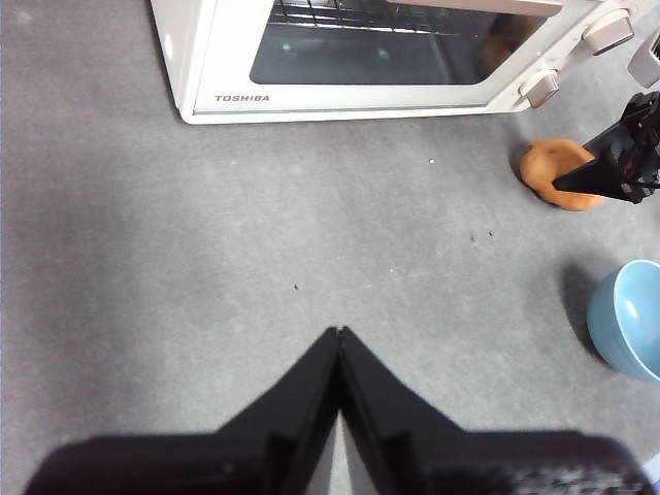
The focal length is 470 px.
In this image, the depth of the bowl seen at [630, 319] is roughly 49 cm.
Comparing point [475, 322] with point [283, 397], the object at greater depth is point [475, 322].
Of the two, point [98, 88] and the potato seen at [552, 164], the one nearest the camera is point [98, 88].
